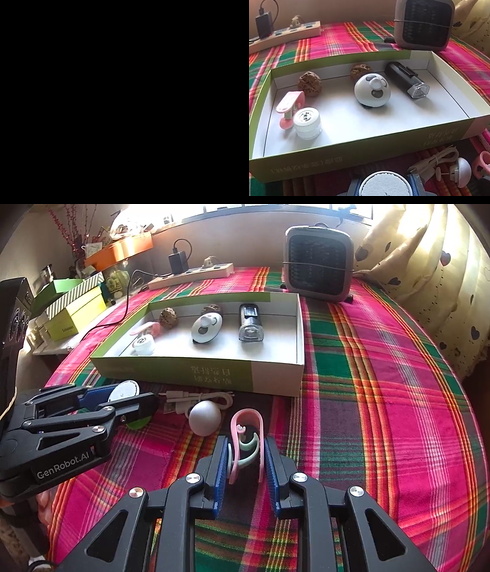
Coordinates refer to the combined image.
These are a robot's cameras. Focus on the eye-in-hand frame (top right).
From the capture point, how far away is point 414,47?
331 mm

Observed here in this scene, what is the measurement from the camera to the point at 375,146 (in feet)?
0.398

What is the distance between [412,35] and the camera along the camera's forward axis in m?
0.316

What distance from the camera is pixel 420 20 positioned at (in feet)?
0.980

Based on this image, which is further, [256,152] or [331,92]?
[331,92]

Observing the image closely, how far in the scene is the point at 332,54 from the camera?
1.026 ft

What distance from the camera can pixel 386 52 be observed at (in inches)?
9.38

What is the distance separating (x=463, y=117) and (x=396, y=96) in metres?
0.088

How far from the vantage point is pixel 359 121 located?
177mm

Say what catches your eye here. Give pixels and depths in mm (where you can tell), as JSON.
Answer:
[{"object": "black lamp", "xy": [408, 79], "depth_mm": 206}, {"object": "open box", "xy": [336, 153], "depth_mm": 116}, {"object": "white dome", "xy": [463, 171], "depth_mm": 109}, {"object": "white jar", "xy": [307, 122], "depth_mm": 148}, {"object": "panda-faced gadget", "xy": [372, 90], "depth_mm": 190}, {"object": "coiled white cable", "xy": [434, 161]}]

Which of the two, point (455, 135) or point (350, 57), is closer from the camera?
point (455, 135)

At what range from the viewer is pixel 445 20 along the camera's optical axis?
0.294m

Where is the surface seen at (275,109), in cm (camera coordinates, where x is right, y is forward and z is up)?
(-11.7, 19.0, -0.8)

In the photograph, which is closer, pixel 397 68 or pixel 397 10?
pixel 397 68

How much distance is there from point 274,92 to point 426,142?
0.198 meters

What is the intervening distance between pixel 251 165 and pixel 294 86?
14.4 centimetres

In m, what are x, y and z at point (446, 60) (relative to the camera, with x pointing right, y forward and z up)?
(0.152, 0.318, 0.083)

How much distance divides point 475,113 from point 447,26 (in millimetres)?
208
